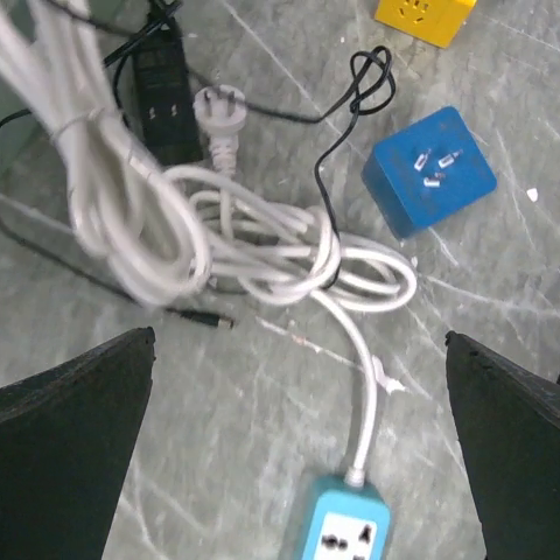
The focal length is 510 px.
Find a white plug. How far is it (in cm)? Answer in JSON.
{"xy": [218, 105], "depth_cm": 30.9}
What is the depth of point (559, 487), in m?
0.079
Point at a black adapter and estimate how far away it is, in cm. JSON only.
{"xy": [169, 128], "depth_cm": 30.9}
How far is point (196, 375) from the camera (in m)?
0.340
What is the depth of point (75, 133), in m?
0.180
